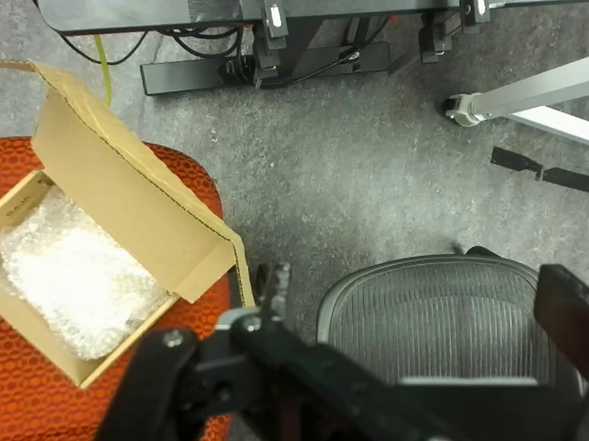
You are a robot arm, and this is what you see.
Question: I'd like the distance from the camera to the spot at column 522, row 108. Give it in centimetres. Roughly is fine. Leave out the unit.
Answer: 100

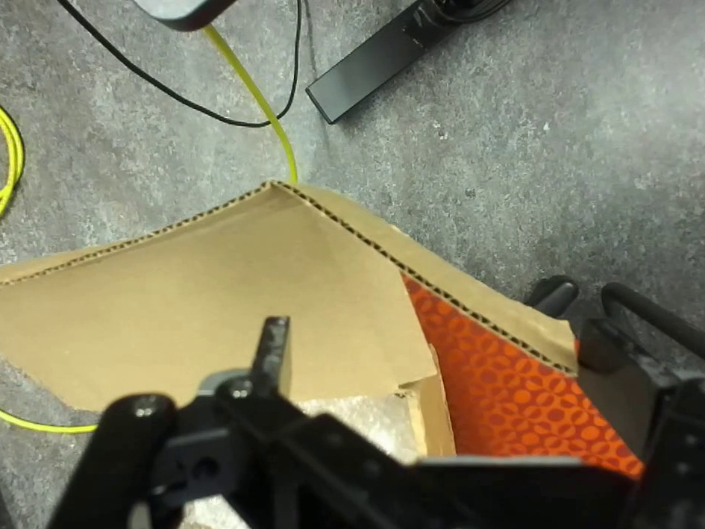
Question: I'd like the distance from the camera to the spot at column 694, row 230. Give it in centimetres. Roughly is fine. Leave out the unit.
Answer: 86

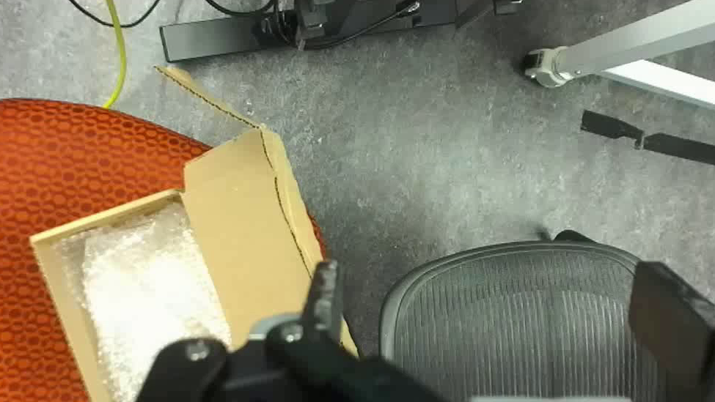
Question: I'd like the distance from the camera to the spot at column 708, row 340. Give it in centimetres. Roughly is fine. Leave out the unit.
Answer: 12

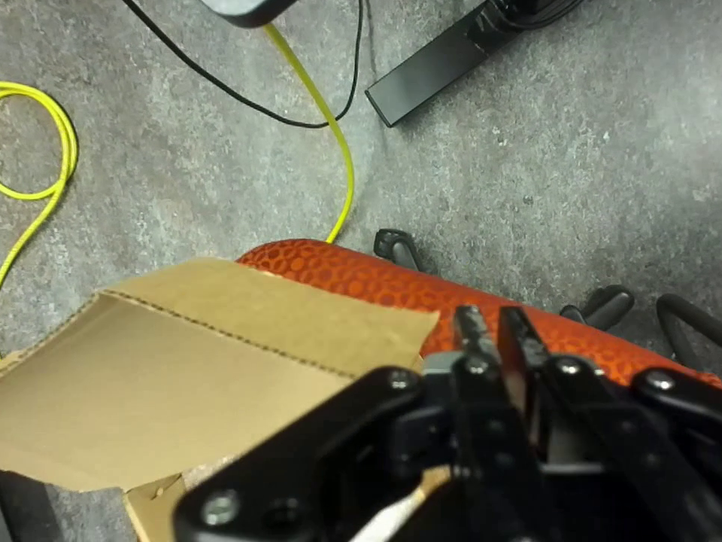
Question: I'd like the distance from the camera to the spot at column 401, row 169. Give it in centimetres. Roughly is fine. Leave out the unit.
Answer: 93

